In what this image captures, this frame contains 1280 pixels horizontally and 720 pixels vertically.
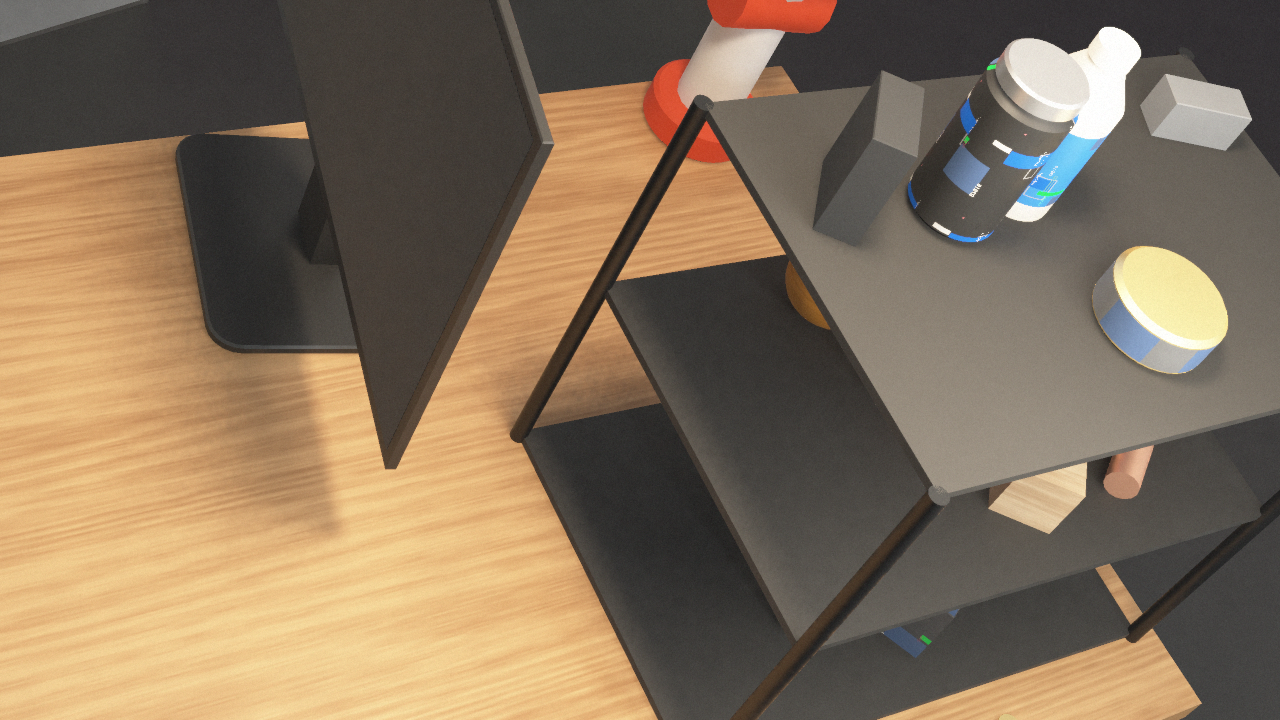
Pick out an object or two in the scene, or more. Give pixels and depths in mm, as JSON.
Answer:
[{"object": "monitor", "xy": [379, 187], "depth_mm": 1363}, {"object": "box", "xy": [869, 158], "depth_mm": 1168}]

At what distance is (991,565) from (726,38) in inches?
23.17

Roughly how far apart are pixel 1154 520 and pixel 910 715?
0.793 ft

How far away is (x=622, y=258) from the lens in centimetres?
136.1

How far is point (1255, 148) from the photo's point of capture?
1.457 meters

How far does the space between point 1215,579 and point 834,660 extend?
1.371 m

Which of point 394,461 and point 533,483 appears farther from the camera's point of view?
point 533,483

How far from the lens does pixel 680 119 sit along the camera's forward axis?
1780 mm

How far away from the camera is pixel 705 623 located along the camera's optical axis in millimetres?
1482

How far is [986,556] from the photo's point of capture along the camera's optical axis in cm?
136.8

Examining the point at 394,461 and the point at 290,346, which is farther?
the point at 290,346

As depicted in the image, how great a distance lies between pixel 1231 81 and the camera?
3.496m

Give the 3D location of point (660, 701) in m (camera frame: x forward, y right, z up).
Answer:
(1.424, 0.015, -0.251)

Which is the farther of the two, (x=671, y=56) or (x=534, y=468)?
(x=671, y=56)

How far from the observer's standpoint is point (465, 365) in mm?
1557

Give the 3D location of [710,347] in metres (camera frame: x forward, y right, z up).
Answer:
(1.392, 0.051, 0.009)

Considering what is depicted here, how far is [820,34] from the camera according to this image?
10.275 ft

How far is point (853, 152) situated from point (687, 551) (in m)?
0.440
